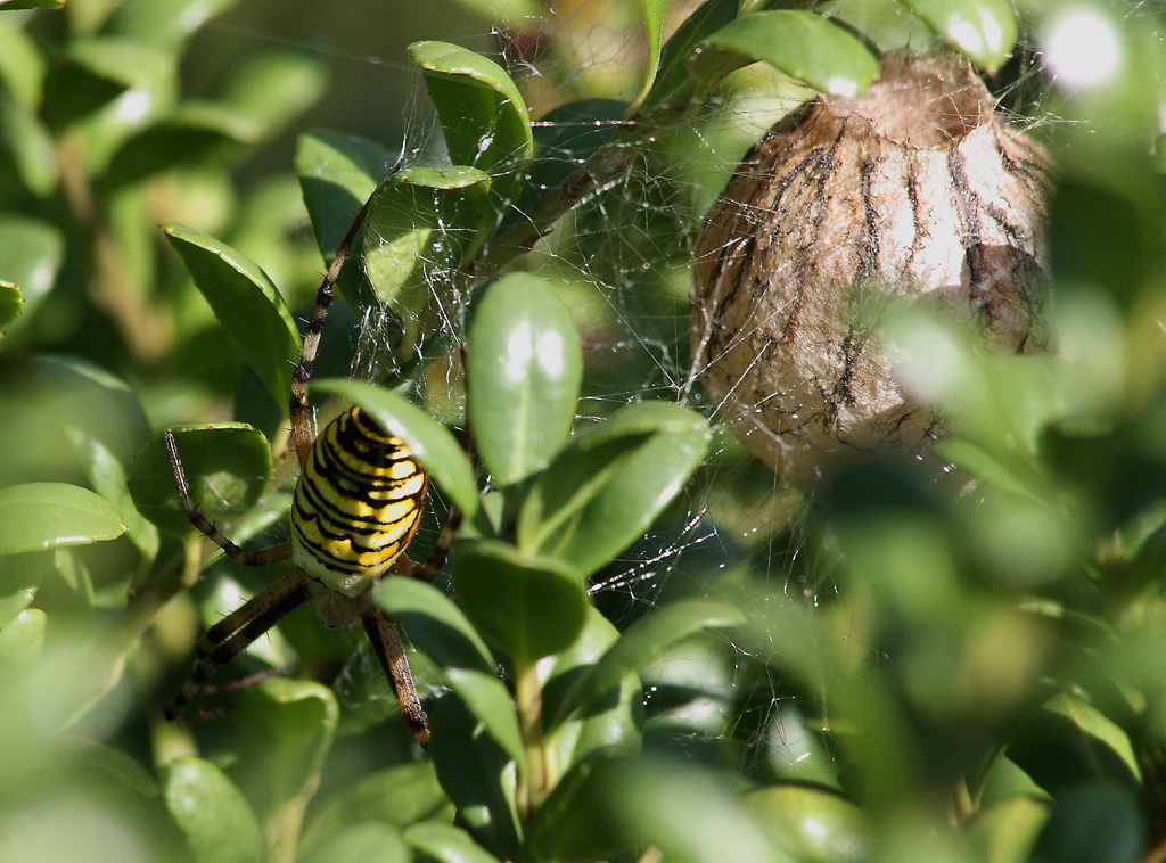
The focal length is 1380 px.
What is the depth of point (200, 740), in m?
0.124
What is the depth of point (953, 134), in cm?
11.3
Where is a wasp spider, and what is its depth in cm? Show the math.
Position in the image: (329, 528)
Edge pixels: (320, 617), (394, 170)
Size in the image = √((394 - 320)² + (617 - 170)²) = 453 px
Real size ≈ 4.0 cm
Distance = focal length × real size / size in the image = 1380 × 4.0 / 453 = 12.2 cm
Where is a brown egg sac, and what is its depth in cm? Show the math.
Position in the image: (863, 253)
Edge pixels: (737, 435), (988, 96)
Size in the image = √((988 - 737)² + (435 - 96)²) = 422 px
Real size ≈ 3.4 cm
Distance = focal length × real size / size in the image = 1380 × 3.4 / 422 = 11.1 cm
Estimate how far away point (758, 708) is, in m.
0.115
